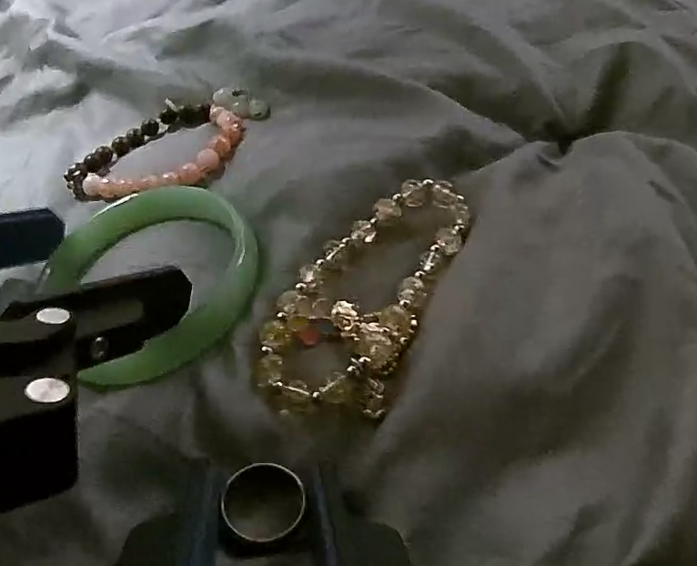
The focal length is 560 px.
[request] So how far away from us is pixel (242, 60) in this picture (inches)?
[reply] 9.0
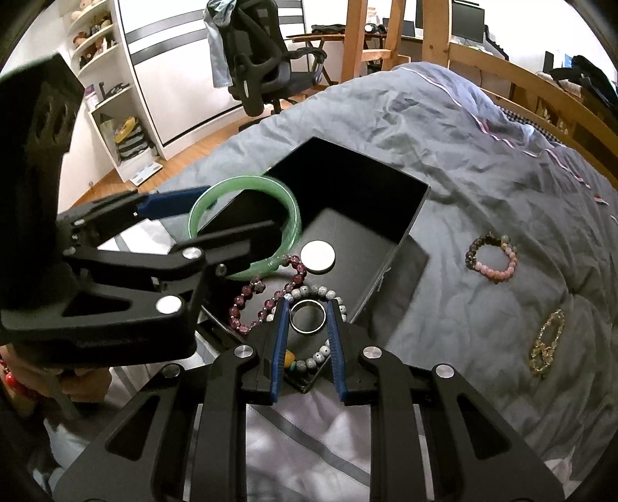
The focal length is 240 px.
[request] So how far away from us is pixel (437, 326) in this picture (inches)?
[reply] 6.5
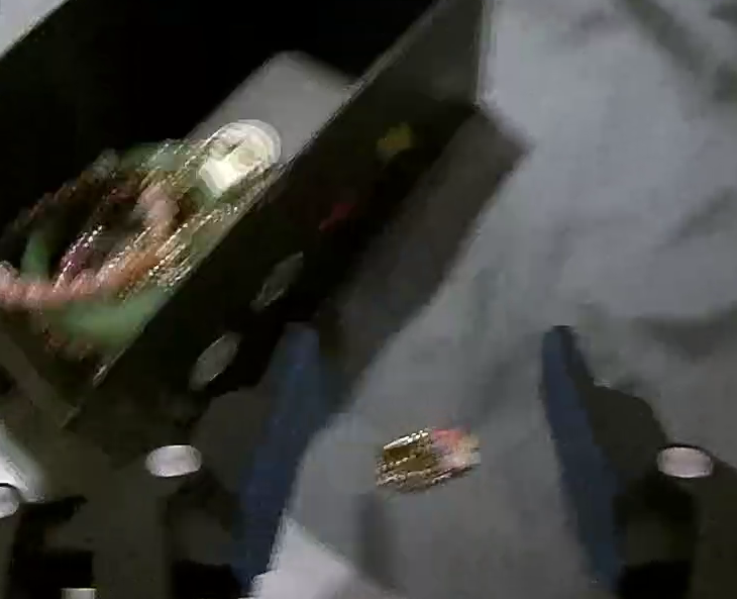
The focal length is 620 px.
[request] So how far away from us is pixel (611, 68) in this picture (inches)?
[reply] 8.7
